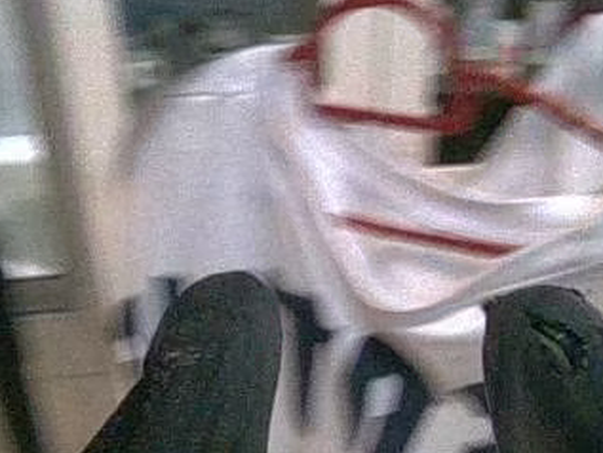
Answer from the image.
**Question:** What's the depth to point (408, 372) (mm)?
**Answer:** It's roughly 388mm from the lens.

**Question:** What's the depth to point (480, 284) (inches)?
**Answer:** About 13.4in from the camera.

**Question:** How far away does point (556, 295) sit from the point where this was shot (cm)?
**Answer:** 9.2cm, roughly.

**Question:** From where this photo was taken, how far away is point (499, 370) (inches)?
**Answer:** Approximately 3.6in.

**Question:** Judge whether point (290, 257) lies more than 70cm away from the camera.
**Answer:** nope

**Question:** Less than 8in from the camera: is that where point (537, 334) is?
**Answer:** yep

